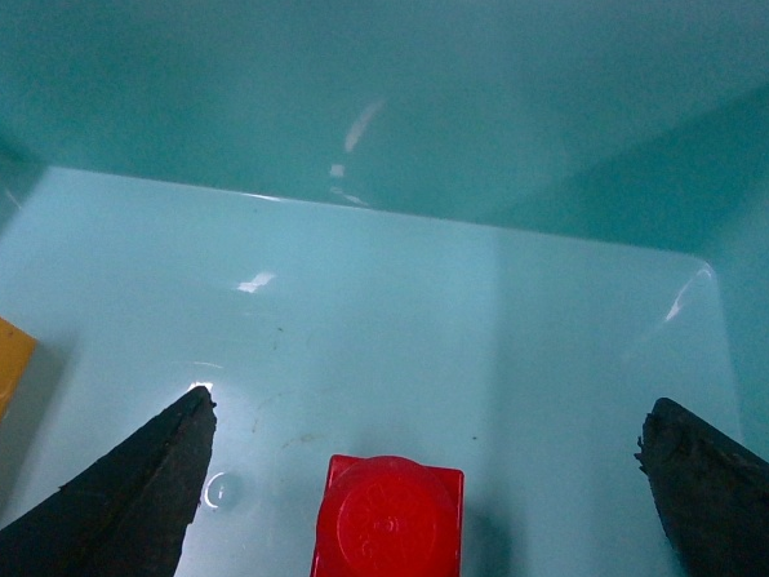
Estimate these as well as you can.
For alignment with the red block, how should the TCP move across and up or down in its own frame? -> Left: 0.008 metres and down: 0.013 metres.
